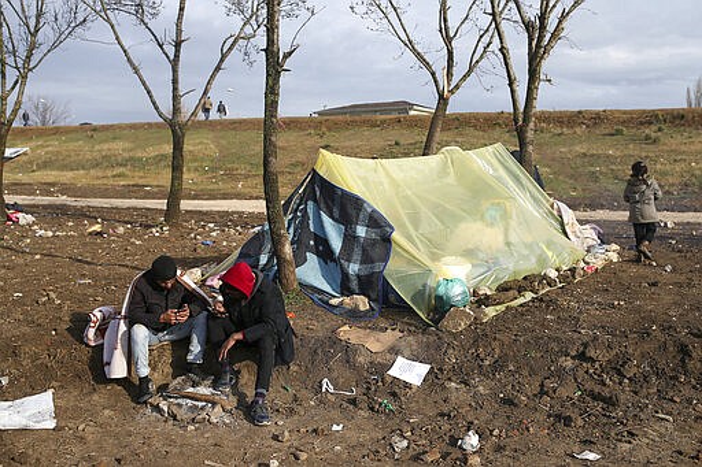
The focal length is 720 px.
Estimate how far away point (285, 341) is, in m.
5.332
